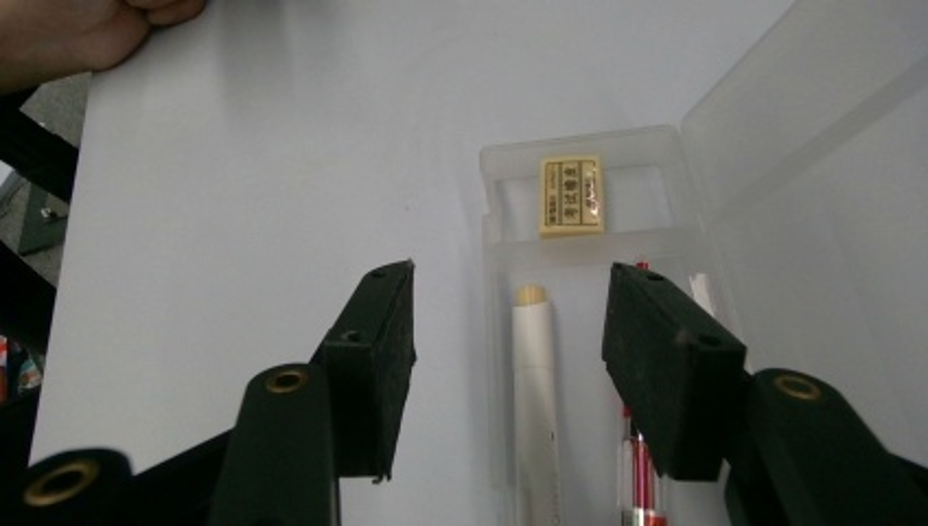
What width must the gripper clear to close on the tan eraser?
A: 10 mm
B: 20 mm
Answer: B
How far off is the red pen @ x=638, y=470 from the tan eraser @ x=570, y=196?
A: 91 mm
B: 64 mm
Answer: A
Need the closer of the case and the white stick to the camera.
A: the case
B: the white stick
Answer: B
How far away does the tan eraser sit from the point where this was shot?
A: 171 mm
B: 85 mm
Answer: A
